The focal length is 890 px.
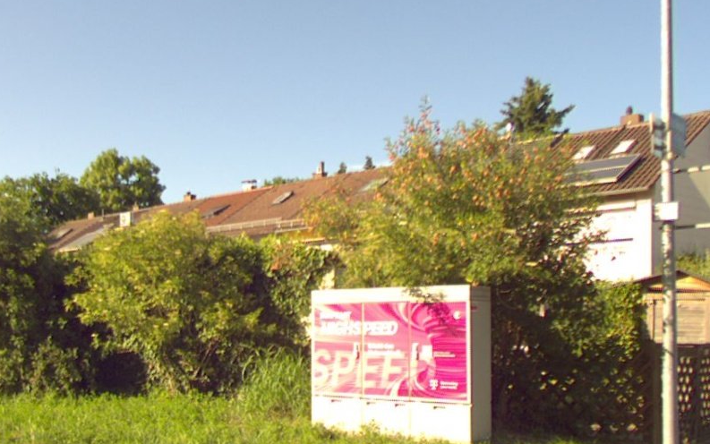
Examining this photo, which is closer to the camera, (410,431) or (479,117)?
(410,431)

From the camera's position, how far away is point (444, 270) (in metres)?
10.0

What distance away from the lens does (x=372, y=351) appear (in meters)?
10.1

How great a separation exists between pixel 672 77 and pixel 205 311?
6.93 metres

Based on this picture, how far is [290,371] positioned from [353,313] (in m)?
2.11

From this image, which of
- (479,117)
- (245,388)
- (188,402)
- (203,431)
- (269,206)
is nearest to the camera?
(203,431)

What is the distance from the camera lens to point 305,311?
12.8 meters

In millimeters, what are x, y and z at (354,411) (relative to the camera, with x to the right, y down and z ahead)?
(-17, 2095, 10210)

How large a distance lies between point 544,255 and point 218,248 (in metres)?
5.04

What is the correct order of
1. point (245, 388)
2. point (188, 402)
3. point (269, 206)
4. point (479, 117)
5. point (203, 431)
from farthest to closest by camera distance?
1. point (269, 206)
2. point (245, 388)
3. point (188, 402)
4. point (479, 117)
5. point (203, 431)

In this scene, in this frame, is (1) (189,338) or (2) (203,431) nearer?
(2) (203,431)

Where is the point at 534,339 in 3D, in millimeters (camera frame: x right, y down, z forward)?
(2063, 1364, 10984)

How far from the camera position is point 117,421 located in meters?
10.6

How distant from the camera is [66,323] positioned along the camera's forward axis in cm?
1523

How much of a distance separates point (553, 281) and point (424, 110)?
90.6 inches

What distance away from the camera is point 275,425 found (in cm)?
1041

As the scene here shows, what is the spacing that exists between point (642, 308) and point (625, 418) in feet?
13.4

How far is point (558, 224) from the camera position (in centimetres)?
1004

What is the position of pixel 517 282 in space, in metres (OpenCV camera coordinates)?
(1.74, 0.66, 10.31)

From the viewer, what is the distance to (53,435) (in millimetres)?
9530

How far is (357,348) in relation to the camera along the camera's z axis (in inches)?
405

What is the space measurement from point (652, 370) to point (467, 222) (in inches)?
105

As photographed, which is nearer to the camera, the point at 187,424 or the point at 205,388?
the point at 187,424
